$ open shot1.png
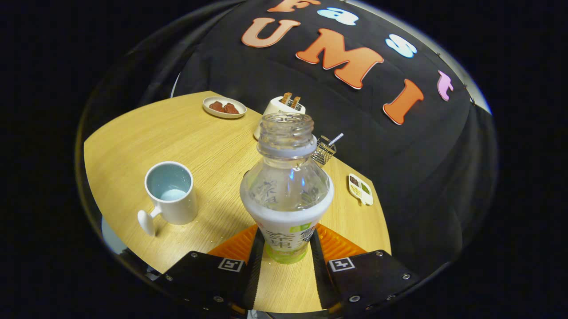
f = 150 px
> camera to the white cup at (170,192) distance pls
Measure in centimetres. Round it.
20
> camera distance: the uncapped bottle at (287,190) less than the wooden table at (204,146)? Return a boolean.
true
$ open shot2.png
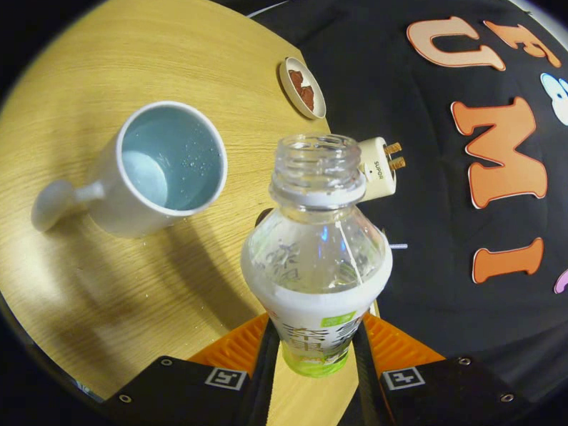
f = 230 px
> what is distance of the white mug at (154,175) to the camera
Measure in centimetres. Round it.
18
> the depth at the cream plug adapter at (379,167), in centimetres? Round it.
38
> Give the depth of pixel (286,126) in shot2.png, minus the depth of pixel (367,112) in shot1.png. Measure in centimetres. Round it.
-10
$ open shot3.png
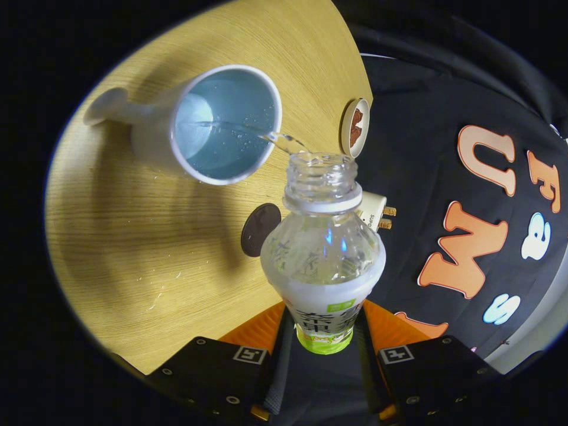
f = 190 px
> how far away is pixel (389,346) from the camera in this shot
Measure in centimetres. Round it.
6
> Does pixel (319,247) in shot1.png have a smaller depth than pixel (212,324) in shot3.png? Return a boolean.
true
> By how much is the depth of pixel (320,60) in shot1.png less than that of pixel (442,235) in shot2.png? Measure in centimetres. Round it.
11
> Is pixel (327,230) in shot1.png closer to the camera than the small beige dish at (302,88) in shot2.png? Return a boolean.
true
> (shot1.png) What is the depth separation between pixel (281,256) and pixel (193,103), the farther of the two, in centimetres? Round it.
38
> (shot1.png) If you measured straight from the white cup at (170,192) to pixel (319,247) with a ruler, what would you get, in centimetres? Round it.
26
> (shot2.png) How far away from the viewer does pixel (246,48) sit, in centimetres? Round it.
40
